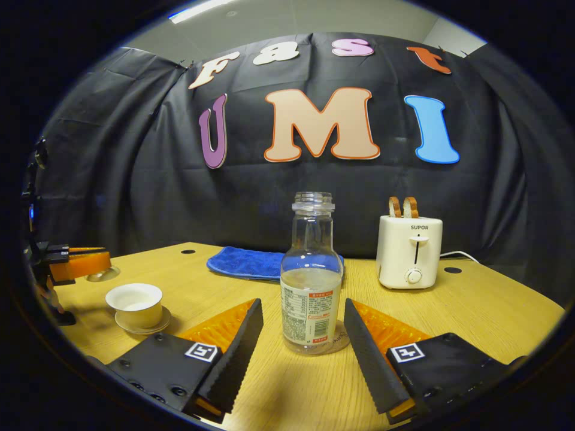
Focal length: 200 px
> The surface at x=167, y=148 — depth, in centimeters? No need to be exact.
76 centimeters
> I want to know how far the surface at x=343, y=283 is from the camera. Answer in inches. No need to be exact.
15 inches
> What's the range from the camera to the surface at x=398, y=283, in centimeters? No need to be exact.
29 centimeters
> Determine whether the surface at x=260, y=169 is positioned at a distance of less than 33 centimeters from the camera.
no
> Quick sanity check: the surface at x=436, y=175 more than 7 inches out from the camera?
yes
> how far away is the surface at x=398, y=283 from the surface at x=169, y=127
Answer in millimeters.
1171 millimeters
